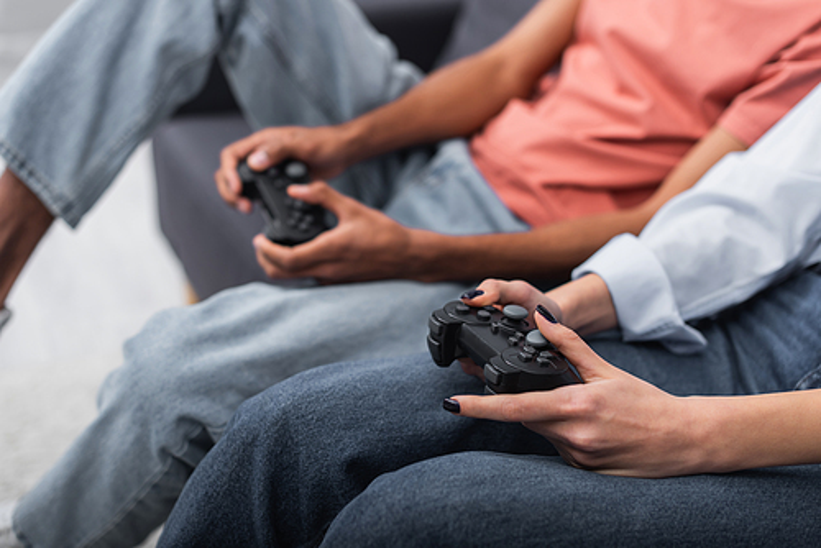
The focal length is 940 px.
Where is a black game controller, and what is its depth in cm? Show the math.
Position in the image: (498, 348)
Edge pixels: (429, 320), (582, 381)
Size in pixels = √((582 - 429)² + (381 - 320)²) = 165 px
Real size ≈ 12.5 cm
Depth = focal length · real size / size in pixels = 940 · 12.5 / 165 = 71.2 cm
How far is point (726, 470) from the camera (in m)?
0.713
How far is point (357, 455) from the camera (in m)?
0.735
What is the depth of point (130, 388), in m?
0.840
